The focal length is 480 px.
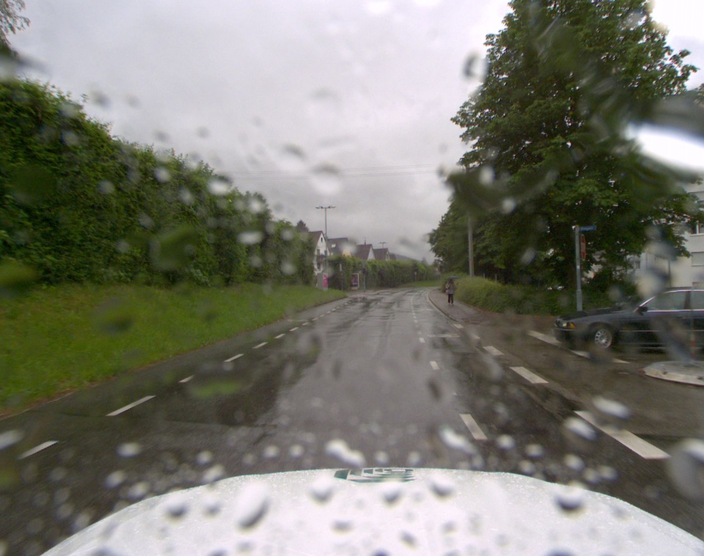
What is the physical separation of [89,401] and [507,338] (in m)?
9.78

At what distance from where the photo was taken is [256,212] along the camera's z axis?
2861cm

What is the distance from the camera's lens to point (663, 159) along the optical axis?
16716mm

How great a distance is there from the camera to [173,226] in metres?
18.1

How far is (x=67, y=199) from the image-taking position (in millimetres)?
11702

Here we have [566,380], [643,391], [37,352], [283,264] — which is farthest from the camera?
[283,264]

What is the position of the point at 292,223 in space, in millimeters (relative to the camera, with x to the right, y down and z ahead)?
(-4266, -3896, 35384)

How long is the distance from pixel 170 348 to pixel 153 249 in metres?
6.70

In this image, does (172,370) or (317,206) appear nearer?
(172,370)

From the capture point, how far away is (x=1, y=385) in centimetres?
689

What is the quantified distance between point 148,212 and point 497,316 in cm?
1313

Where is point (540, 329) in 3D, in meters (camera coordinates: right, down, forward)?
(6.06, 1.63, 15.27)

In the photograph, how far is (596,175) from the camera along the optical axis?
55.0 ft

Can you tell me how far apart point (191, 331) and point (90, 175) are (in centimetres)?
462

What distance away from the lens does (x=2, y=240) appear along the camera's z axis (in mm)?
9873

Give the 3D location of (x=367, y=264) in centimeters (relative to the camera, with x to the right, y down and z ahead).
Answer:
(237, -192, 7233)

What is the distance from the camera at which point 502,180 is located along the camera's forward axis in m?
18.4

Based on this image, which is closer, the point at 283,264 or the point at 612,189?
the point at 612,189

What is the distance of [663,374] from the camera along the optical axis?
7213 mm

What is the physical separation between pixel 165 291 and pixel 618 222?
657 inches

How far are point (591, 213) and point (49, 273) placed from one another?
17768 millimetres

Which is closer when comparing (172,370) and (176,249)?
(172,370)

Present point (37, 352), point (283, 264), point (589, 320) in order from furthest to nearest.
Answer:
1. point (283, 264)
2. point (589, 320)
3. point (37, 352)
